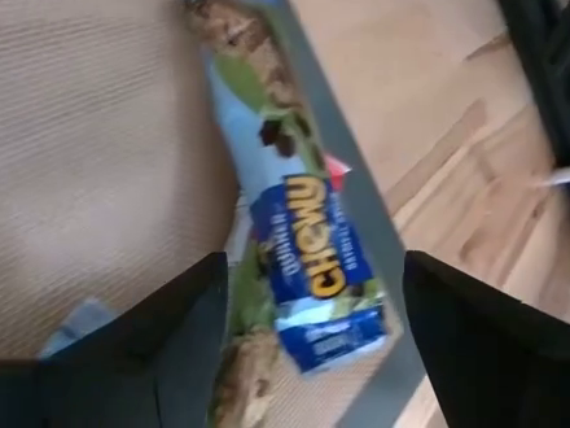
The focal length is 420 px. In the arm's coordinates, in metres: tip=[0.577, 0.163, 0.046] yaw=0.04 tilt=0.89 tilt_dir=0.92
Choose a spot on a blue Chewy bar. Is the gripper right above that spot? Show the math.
Blue Chewy bar: at (302, 240)
Spot straight below the gripper: (313, 267)
Error right in the image ≈ -0.003 m
Error up in the image ≈ 0.007 m
Image right, in the arm's axes = (cos(yaw), sin(yaw)) = (cos(0.04), sin(0.04)) = (0.999, 0.040)
Image up, in the arm's axes = (-sin(yaw), cos(yaw)) = (-0.040, 0.999)
Move = error right × image right + error up × image up = -0.003 × (0.999, 0.040) + 0.007 × (-0.040, 0.999) = (-0.003, 0.007) m
Goal = tip + move = (0.577, 0.163) + (-0.003, 0.007) = (0.574, 0.170) m
Length of the move = √((-0.003)² + 0.007²) = 0.008 m
Lined up (within 0.02 m)? 0.008 < 0.02, so yes
